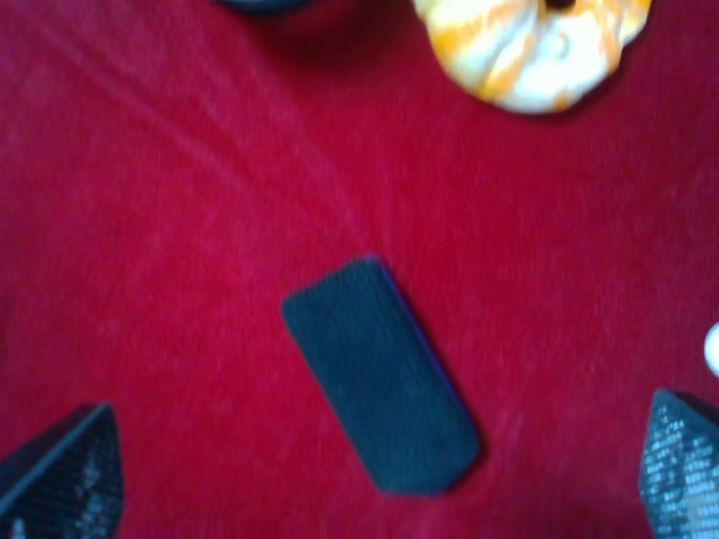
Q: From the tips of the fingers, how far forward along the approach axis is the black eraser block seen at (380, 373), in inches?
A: 6.9 in
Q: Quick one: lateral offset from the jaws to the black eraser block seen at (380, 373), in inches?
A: right: 0.4 in
